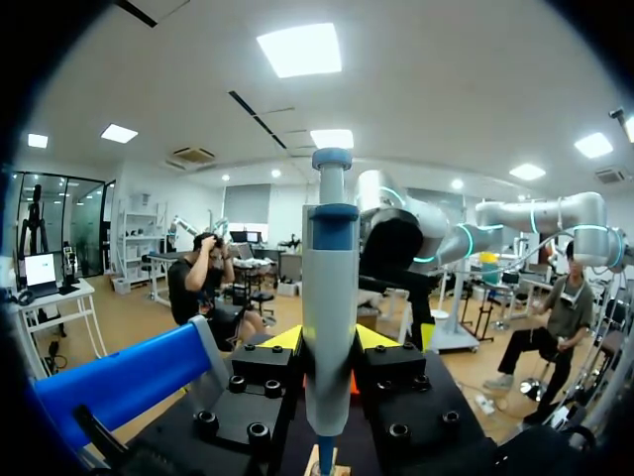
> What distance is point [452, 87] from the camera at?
1294mm
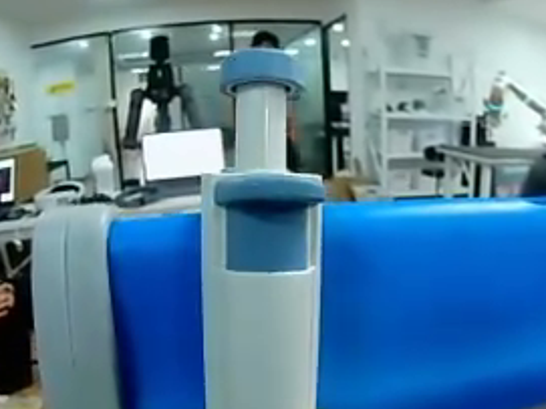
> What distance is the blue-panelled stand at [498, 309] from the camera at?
110mm
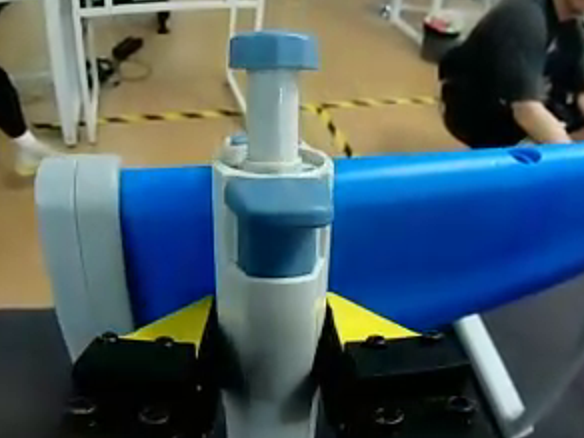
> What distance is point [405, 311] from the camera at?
145mm
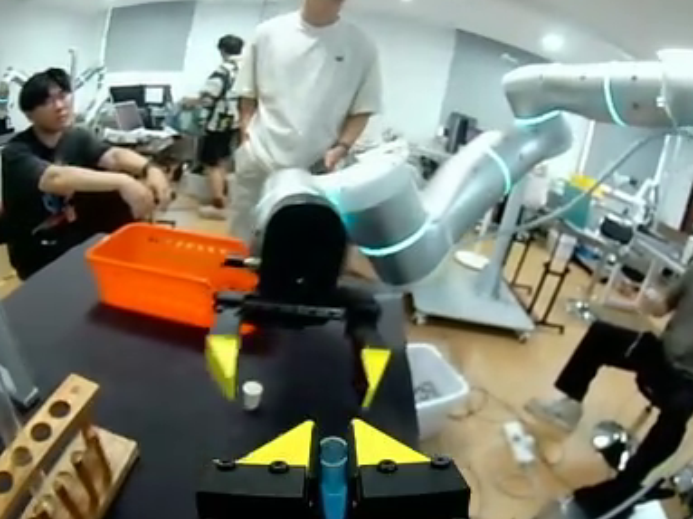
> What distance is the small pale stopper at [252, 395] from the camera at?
405mm
